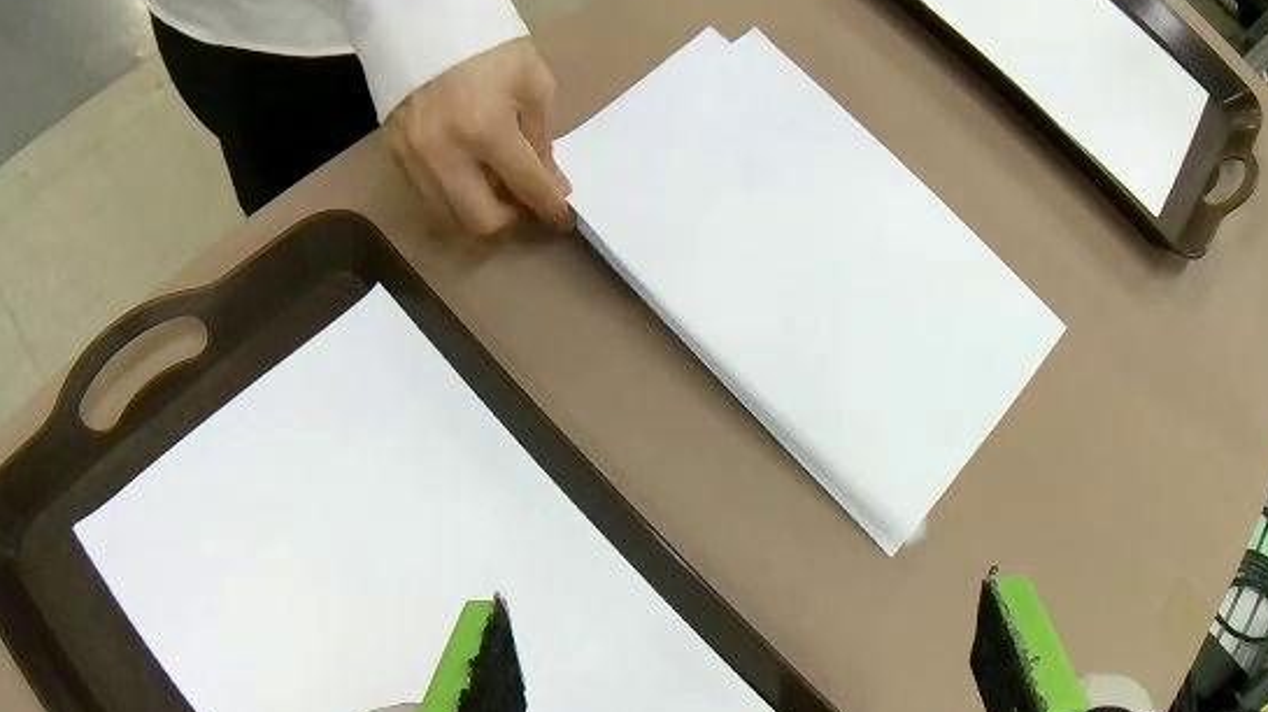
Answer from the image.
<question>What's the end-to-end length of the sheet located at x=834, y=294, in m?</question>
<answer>0.31m</answer>
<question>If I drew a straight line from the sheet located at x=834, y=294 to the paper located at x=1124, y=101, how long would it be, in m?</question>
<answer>0.36m</answer>
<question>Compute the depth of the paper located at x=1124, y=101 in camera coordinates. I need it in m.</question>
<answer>0.64m</answer>
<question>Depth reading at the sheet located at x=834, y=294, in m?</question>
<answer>0.49m</answer>
